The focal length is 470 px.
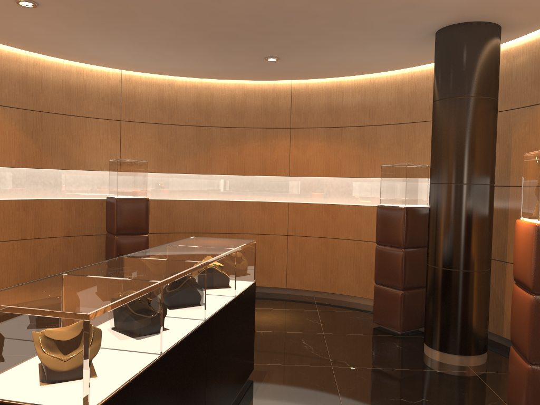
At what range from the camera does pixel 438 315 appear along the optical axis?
4.66m

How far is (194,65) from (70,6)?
7.17 ft

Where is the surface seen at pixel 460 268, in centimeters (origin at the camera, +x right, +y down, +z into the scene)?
(184, 64, 453)

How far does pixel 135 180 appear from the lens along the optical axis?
20.3 ft

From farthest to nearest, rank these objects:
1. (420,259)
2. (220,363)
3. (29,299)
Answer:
(420,259), (220,363), (29,299)

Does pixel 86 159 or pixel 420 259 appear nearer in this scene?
pixel 420 259

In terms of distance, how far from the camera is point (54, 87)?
6.23 meters

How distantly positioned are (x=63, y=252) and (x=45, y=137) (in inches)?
62.0

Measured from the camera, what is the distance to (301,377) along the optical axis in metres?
4.18

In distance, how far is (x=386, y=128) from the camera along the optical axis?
6.55 m

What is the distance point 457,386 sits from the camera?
407cm

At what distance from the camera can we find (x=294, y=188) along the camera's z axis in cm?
725

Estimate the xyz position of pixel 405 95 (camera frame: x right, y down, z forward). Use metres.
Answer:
(1.84, -1.45, 6.35)

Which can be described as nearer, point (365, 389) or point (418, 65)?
point (365, 389)

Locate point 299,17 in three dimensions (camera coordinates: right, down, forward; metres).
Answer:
(0.28, -1.76, 4.43)

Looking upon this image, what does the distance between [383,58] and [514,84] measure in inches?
60.2

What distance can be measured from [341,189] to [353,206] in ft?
1.07

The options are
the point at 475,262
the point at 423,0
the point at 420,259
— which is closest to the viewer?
the point at 423,0

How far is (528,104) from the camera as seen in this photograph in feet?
16.0

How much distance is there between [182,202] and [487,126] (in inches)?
176

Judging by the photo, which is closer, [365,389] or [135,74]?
[365,389]

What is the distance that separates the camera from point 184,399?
2631 mm

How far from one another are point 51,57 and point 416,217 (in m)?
5.11
